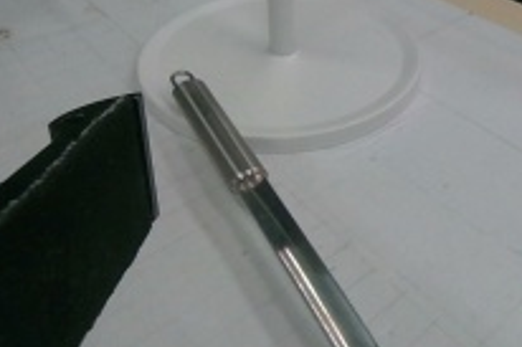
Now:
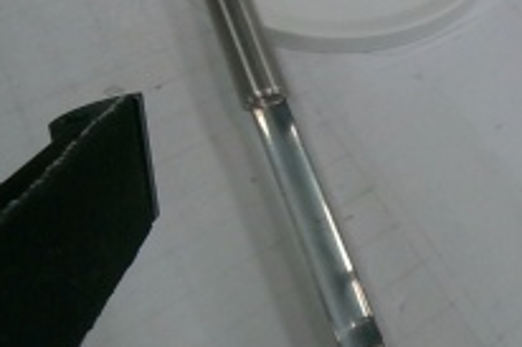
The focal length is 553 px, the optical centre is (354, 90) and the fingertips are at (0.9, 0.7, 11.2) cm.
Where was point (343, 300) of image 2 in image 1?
[341, 329]
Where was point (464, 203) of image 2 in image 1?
[429, 245]
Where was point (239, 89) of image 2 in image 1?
[224, 177]
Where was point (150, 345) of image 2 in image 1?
out of view
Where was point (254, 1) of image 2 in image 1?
[228, 116]
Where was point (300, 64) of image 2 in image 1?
[272, 164]
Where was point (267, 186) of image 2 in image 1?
[258, 254]
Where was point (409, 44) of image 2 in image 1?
[360, 138]
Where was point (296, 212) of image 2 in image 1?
[291, 262]
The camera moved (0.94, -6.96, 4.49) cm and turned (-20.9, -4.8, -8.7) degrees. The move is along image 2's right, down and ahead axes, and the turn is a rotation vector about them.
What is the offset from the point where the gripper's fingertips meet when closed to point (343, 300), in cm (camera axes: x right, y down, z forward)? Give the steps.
Same point in image 1: (341, 329)
Lens distortion: small
Without the rotation = (341, 329) rotated by (20.9, 4.8, 8.7) degrees = (368, 114)
Disparity in y = 114 - 300 = -186 px
Pixels from centre = 114 - 90 = 24 px
Depth = (focal length × move down - pixels from centre × move ahead) / disparity = (553 × (-6.96) - 24 × 4.49) / (-186) = (-3848.88 - 107.76) / (-186) = -3956.64 / (-186) = 21.3 cm
Right of the camera = (x - centre x) × depth / focal length = (343 - 354) × 21.3 / 553 = -0.4 cm
Down from the camera = (y - centre y) × depth / focal length = (300 - 90) × 21.3 / 553 = 8.1 cm
Offset = (right, down, depth) - fingertips = (-0.4, 8.1, 21.3) - (0.9, 0.7, 11.2) = (-1.3, 7.4, 10.1) cm
Between the fingers? no
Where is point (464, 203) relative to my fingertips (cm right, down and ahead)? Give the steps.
Same point in image 1: (429, 245)
Lens distortion: small
Without the rotation = (429, 245) rotated by (20.9, 4.8, 8.7) degrees = (465, 53)
Disparity in y = 53 - 203 = -150 px
Pixels from centre = 53 - 90 = -37 px
Depth = (focal length × move down - pixels from centre × move ahead) / disparity = (553 × (-6.96) - (-37) × 4.49) / (-150) = (-3848.88 - (-166.13)) / (-150) = -3682.75 / (-150) = 24.6 cm
Right of the camera = (x - centre x) × depth / focal length = (464 - 354) × 24.6 / 553 = 4.9 cm
Down from the camera = (y - centre y) × depth / focal length = (203 - 90) × 24.6 / 553 = 5.0 cm
Offset = (right, down, depth) - fingertips = (4.9, 5.0, 24.6) - (0.9, 0.7, 11.2) = (4.0, 4.3, 13.4) cm
Between the fingers? no
